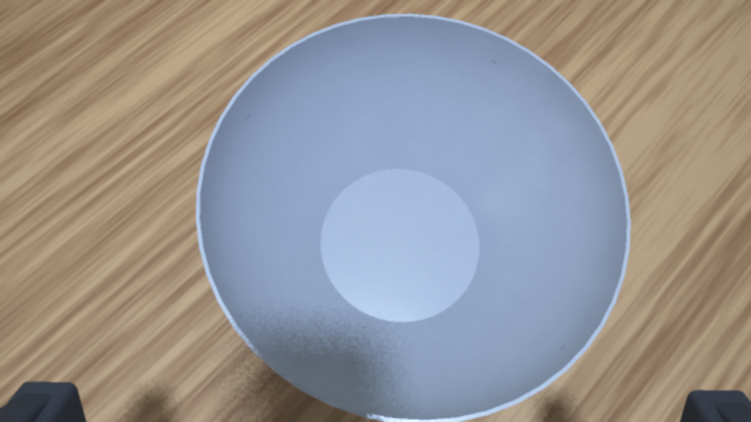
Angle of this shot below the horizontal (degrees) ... 70
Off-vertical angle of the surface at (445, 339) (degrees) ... 43
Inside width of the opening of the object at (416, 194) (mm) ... 132
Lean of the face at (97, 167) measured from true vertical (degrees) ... 90
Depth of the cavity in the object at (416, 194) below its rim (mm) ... 53
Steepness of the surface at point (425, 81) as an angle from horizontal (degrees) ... 56
